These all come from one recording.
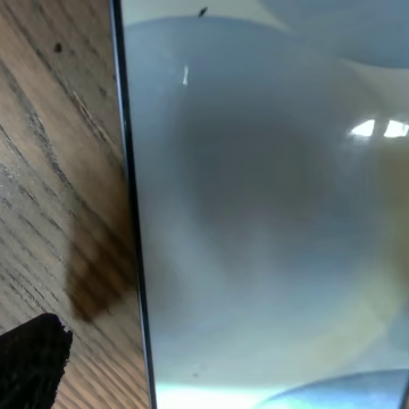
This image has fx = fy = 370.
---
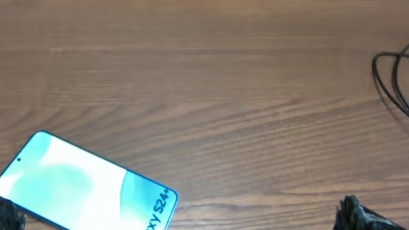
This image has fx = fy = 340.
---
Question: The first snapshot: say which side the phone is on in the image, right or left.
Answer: Right

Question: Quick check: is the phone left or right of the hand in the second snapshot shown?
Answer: Left

